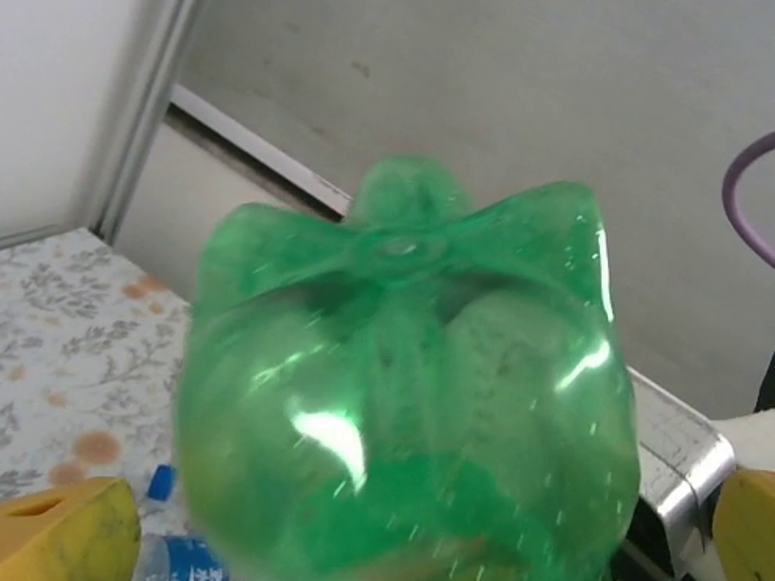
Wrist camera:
For alignment with the blue-labelled bottle at (180, 577), how should the TCP move sideways and vertically in the tool frame (inches)? 6.9 inches left / 12.6 inches down
How deep is the blue-labelled bottle at (180, 577) relative to the fingertips, in the gripper's pointing direction (inches)? About 9.4 inches
